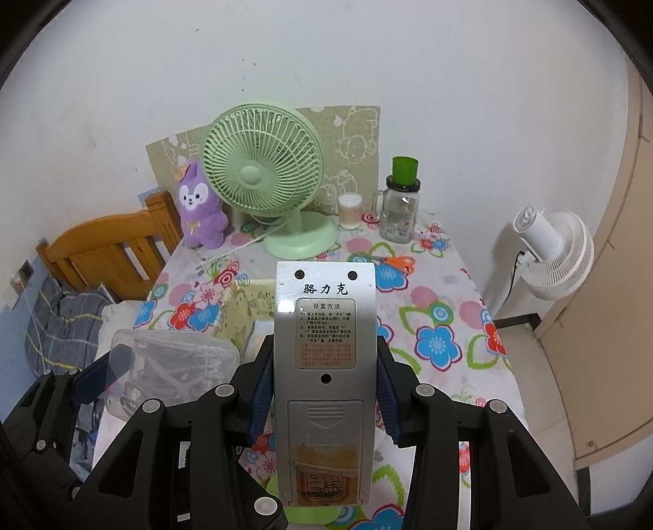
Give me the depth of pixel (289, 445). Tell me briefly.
Depth: 3 inches.

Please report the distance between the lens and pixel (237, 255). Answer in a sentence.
That's 22 inches.

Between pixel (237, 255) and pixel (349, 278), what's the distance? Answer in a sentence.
That's roughly 20 inches.

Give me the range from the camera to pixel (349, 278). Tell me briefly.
Estimated at 4 inches.

